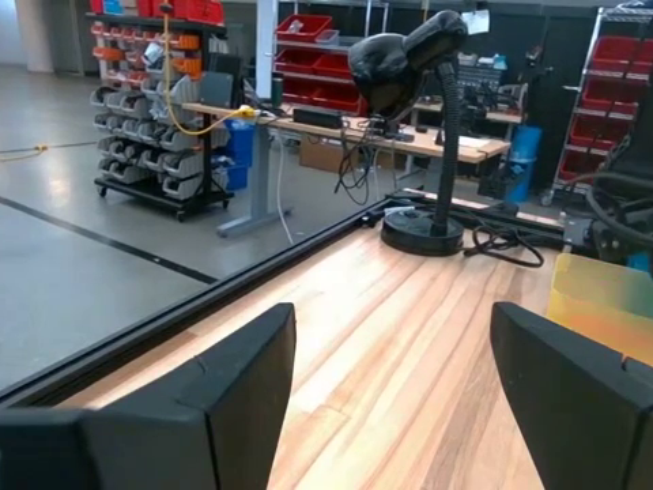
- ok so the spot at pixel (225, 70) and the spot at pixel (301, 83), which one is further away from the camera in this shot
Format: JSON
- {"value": "spot at pixel (301, 83)"}
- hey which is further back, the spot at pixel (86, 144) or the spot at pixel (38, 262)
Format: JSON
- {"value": "spot at pixel (86, 144)"}
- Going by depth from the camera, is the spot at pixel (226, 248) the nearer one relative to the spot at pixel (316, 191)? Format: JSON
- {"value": true}
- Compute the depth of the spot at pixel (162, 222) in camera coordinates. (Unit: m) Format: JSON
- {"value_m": 3.09}
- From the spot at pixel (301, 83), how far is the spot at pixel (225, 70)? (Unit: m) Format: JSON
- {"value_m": 2.96}
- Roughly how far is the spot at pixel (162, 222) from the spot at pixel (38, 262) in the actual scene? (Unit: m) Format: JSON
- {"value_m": 0.82}
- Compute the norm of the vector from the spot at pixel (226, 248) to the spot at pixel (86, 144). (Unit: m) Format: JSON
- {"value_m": 3.01}
